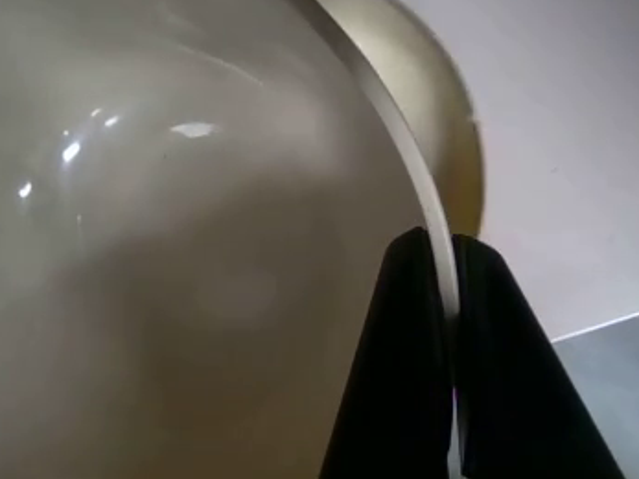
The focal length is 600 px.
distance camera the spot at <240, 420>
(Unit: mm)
The depth is 188 mm.

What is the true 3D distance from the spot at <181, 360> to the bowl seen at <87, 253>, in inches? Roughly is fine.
I get 2 in.

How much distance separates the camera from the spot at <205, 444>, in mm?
188 mm, roughly.

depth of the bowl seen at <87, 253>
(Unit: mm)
Looks like 202 mm.

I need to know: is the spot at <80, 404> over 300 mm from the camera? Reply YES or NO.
NO

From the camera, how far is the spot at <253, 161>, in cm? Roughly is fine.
About 18 cm from the camera.

